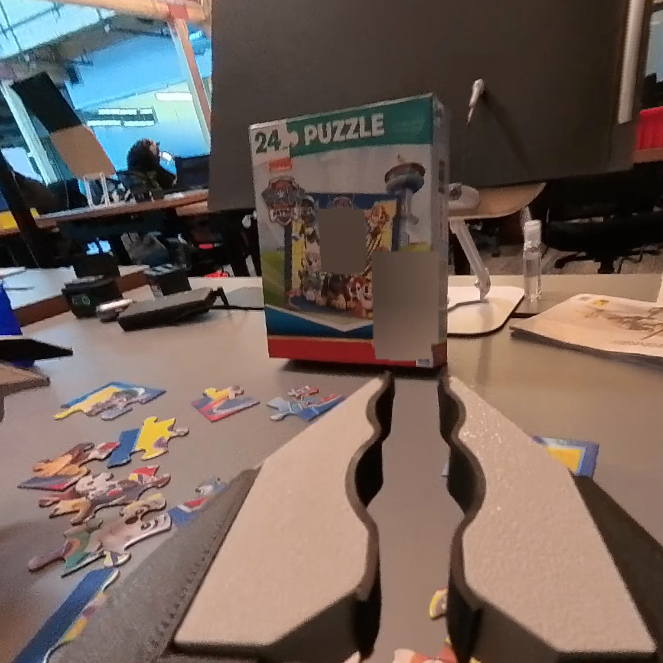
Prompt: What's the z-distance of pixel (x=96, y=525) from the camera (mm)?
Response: 319 millimetres.

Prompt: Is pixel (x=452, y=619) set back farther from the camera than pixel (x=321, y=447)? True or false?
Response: False.

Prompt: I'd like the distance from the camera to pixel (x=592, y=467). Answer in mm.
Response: 254 millimetres.

